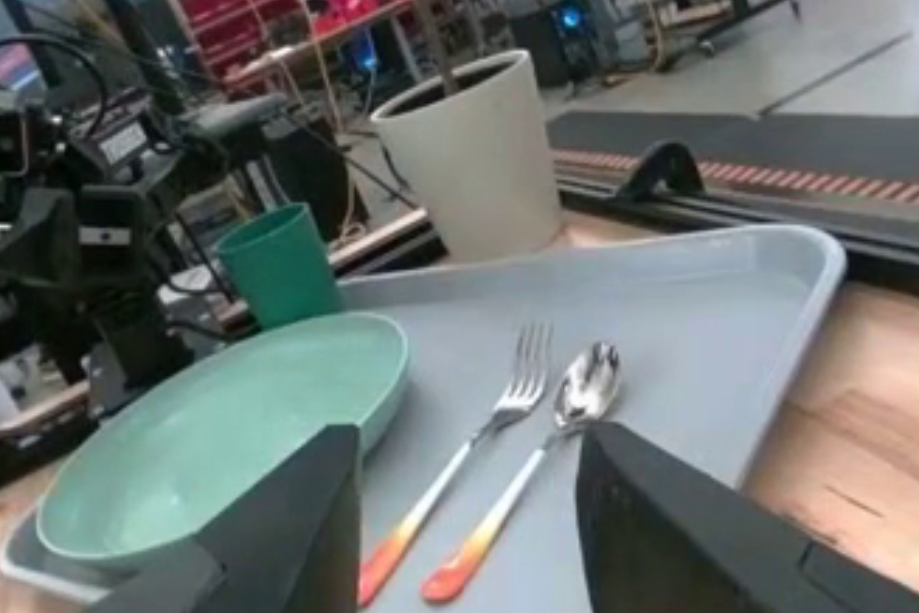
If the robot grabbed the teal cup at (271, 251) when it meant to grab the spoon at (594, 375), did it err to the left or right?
left

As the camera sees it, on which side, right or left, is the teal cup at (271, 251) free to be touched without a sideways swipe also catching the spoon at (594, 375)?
left

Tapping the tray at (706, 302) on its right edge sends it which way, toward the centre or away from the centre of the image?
toward the centre

